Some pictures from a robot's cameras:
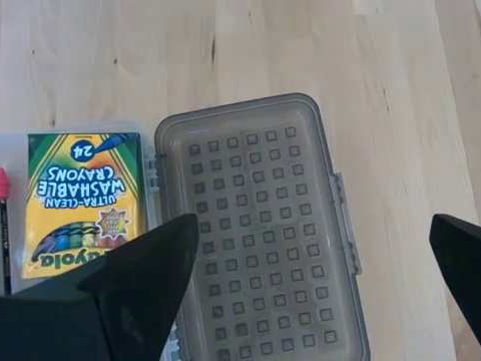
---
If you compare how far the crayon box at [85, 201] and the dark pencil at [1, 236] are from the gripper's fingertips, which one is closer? crayon box
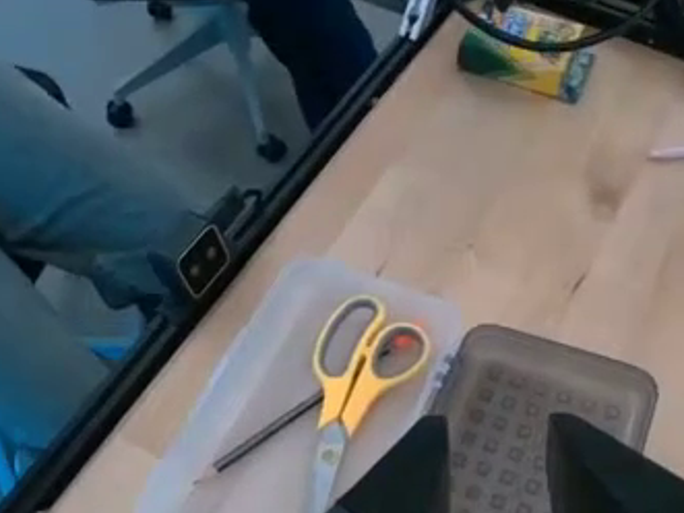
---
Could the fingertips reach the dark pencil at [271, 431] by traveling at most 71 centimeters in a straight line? yes
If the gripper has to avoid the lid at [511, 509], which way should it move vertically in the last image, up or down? up
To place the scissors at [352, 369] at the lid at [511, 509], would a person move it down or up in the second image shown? down
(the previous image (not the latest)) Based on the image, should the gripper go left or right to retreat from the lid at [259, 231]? right
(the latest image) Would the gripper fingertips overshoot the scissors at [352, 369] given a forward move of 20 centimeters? no
